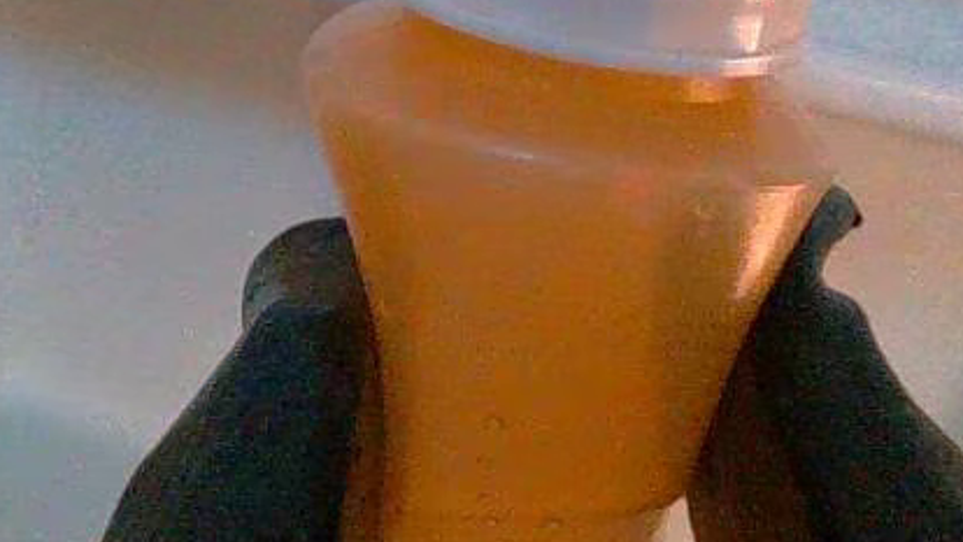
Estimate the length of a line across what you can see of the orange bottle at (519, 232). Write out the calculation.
Real size: about 3.3 cm
Endpoints: (355, 237), (801, 224)
Size in the image = sqrt((801 - 355)^2 + (237 - 224)^2) = 446 px
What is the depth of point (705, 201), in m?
0.06
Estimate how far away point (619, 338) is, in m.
0.07
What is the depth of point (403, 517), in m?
0.08
